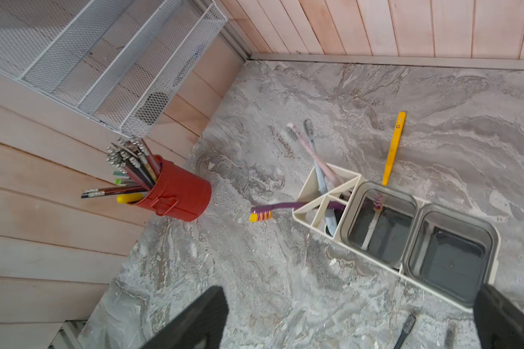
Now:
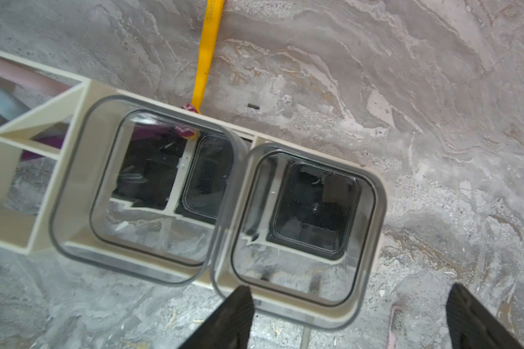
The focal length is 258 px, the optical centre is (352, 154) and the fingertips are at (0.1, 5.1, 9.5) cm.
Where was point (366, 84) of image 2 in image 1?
[488, 186]
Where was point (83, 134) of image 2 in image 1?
[355, 196]
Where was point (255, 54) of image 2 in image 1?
[413, 168]
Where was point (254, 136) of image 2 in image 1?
[423, 201]
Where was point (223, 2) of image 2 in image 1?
[398, 142]
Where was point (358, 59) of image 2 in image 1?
[481, 170]
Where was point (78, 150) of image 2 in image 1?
[353, 201]
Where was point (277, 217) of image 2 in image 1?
[424, 268]
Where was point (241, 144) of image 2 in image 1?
[417, 203]
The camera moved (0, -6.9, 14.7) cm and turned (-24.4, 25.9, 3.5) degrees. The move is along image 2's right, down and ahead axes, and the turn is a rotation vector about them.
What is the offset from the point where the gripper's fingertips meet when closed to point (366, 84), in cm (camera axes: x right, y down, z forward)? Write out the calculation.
In image 1: (488, 186)
Lens distortion: small, but non-square pixels can throw off triangulation
Depth: about 25.1 cm
Right of the camera: about 1.5 cm
Down from the camera: about -6.4 cm
From the fingertips = (right, down, depth) - fingertips = (1.5, -6.4, 25.1) - (0.1, 5.1, 9.5) = (1.4, -11.5, 15.6) cm
Between the fingers? no
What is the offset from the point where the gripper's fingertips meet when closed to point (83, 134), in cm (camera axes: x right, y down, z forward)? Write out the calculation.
In image 1: (355, 196)
Lens distortion: small
Corrected for the turn = (355, 196) rotated by (24.4, -25.9, -3.5) degrees = (226, 84)
Shift in x = 226 - 83 = 143 px
Pixels from centre = 226 - 352 = -126 px
Depth = (focal length * move right - pixels from centre * move ahead) / shift = (258 * 0 - (-126) * 14.7) / 143 = (0 - (-1852.2)) / 143 = 1852.2 / 143 = 13.0 cm
Right of the camera = (x - centre x) * depth / focal length = (83 - 352) * 13.0 / 258 = -13.6 cm
Down from the camera = (y - centre y) * depth / focal length = (134 - 154) * 13.0 / 258 = -1.0 cm
From the fingertips = (right, down, depth) - fingertips = (-13.6, -1.0, 13.0) - (0.1, 5.1, 9.5) = (-13.7, -6.1, 3.5) cm
Between the fingers? no
